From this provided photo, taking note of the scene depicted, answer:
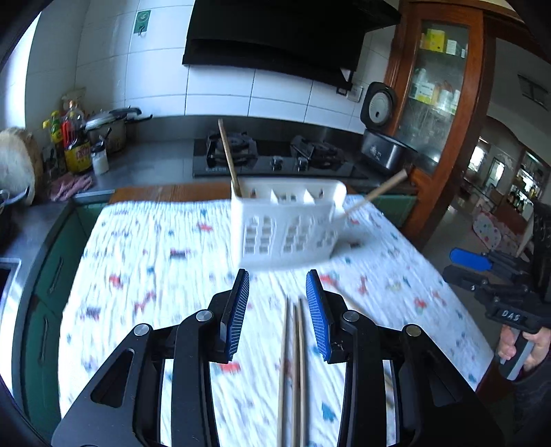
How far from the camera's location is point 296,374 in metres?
0.223

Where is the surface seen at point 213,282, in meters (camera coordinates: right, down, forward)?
(-0.105, 0.097, 0.325)

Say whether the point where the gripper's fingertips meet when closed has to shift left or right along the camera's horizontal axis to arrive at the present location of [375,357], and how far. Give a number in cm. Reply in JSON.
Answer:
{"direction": "right", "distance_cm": 3.2}

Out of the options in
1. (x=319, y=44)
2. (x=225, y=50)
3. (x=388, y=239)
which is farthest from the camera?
(x=319, y=44)

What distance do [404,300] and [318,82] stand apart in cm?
113.8

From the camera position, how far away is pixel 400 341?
0.209 ft

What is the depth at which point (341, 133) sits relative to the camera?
1.220 m

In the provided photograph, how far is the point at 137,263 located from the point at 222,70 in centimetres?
94.8

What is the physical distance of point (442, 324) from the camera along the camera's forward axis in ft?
0.981

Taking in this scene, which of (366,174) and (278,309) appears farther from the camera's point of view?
(366,174)

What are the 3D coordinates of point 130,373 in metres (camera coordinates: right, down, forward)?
(-0.047, 0.048, 0.042)

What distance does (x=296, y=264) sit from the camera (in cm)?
37.6

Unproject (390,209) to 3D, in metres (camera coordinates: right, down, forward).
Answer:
(0.558, -0.063, 0.951)

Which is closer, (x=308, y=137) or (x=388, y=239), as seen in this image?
(x=388, y=239)

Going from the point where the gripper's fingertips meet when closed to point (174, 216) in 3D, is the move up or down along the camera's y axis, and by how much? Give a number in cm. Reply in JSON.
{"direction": "up", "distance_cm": 4.7}

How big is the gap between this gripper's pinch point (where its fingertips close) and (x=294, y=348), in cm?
18.6

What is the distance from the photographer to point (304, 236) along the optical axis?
13.28 inches

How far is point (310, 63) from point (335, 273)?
1026 millimetres

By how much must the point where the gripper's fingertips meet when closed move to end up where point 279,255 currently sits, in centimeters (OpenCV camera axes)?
(0.3, 2.1, 21.9)

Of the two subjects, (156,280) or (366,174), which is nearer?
(156,280)

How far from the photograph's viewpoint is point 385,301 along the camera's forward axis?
34.0 centimetres

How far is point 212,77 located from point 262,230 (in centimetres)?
92.3

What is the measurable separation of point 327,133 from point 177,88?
888 millimetres

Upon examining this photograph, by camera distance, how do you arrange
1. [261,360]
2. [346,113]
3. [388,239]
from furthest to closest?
[346,113]
[388,239]
[261,360]

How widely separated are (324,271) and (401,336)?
0.327 metres

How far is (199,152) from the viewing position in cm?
79.1

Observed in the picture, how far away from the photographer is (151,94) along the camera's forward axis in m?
0.752
